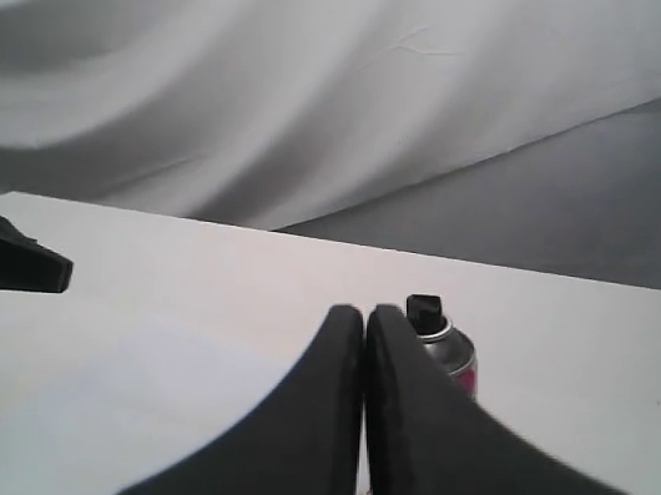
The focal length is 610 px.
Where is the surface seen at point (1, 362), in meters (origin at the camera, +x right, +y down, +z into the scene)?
(-0.316, 0.109, 0.620)

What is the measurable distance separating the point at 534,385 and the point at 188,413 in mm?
291

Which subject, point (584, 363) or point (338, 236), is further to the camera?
point (338, 236)

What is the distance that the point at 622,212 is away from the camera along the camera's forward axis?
0.921 m

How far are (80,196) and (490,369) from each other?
1.053 meters

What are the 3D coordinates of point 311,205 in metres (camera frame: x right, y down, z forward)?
(-0.035, -0.078, 1.120)

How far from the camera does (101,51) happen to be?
3.805 ft

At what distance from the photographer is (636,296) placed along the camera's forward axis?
2.129 feet

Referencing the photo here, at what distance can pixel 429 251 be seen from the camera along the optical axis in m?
1.076

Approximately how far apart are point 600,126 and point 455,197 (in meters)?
0.247

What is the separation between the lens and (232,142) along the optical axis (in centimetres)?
112.1

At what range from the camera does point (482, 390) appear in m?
0.526

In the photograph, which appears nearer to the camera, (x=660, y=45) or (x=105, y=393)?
(x=105, y=393)

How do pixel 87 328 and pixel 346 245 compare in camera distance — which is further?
pixel 346 245

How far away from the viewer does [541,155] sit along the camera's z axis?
92.6 centimetres

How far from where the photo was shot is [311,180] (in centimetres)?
109.8

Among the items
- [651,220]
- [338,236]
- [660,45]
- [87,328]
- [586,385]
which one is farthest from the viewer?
[338,236]

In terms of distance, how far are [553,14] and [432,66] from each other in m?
0.186

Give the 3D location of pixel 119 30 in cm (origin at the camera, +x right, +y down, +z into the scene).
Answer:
(-38.4, -39.6, 112.1)

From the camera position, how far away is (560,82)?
0.868 m

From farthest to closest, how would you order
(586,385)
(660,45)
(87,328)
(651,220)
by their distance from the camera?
1. (651,220)
2. (660,45)
3. (87,328)
4. (586,385)

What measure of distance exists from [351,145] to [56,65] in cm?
61.9

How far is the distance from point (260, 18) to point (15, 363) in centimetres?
63.6
